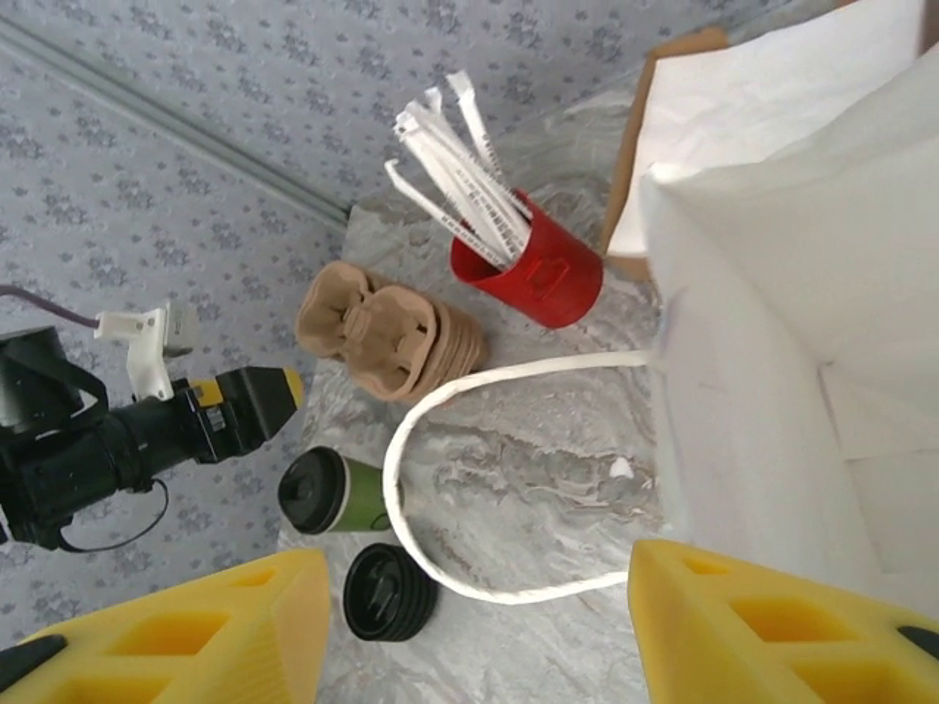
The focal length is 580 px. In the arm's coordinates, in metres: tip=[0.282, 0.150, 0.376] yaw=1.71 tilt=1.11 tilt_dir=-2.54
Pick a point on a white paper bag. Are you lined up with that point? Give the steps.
White paper bag: pixel (797, 257)
Going straight down, the gripper lands at: (899, 623)
Error right in the image ≈ 0.033 m, ignoring height (the point only appears left of the landing spot because of the viewpoint)
Error up in the image ≈ 0.155 m
Image right, in the arm's axes = (cos(yaw), sin(yaw)) = (cos(1.71), sin(1.71)) = (-0.139, 0.990)
Image up, in the arm's axes = (-sin(yaw), cos(yaw)) = (-0.990, -0.139)
Move = error right · image right + error up · image up = 0.033 · (-0.139, 0.990) + 0.155 · (-0.990, -0.139) = (-0.158, 0.011) m
Target = tip + move = (0.282, 0.150) + (-0.158, 0.011) = (0.124, 0.161) m
Distance to move = √((-0.158)² + 0.011²) = 0.158 m
Lined up (within 0.02 m)? 0.158 ≥ 0.02, so no
